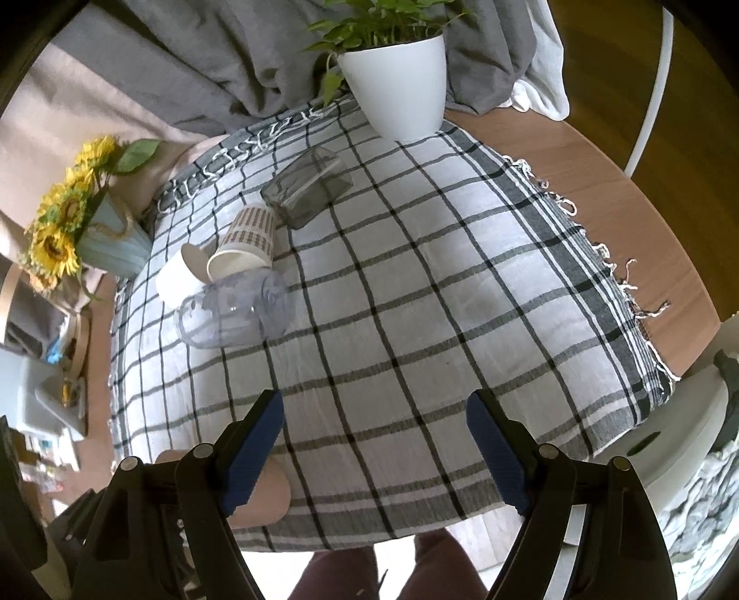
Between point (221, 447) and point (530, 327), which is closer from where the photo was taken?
point (221, 447)

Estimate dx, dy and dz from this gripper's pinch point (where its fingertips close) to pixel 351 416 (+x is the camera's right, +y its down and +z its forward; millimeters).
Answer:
(-19, 47, 99)

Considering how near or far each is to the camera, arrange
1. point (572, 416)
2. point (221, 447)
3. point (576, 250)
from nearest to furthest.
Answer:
point (221, 447) < point (572, 416) < point (576, 250)

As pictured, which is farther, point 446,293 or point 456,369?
point 446,293

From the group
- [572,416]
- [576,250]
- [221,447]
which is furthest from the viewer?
[576,250]

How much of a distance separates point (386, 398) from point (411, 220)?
0.181 metres

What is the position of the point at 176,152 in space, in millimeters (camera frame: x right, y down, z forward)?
(-394, -330, 396)

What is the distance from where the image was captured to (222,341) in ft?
0.832

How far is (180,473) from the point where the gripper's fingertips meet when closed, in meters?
0.091

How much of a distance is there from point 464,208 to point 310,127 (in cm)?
33.0

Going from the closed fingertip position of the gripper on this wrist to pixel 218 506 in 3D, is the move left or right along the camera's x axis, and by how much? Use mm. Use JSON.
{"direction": "left", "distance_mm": 41}

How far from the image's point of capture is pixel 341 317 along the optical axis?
26.5cm

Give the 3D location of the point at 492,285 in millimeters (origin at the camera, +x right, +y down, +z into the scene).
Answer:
(107, -28, 240)

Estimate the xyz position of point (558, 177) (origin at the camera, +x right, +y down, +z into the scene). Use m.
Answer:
(0.232, -0.175, 0.270)

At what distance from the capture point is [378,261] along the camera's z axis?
0.911ft

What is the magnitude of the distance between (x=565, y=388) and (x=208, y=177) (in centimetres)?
62.8

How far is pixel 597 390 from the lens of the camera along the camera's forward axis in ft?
0.592

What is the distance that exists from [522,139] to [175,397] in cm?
58.1

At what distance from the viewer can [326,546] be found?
0.616 feet

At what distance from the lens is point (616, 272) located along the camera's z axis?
209 millimetres

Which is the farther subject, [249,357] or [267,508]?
[249,357]

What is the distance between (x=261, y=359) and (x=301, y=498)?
142 mm

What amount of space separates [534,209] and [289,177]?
0.909 ft

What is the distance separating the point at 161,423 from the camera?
0.274m

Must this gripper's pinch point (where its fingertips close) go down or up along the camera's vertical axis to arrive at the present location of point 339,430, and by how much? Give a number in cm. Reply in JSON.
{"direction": "down", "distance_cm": 5.9}

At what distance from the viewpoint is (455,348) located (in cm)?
22.9

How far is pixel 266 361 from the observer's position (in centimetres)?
26.8
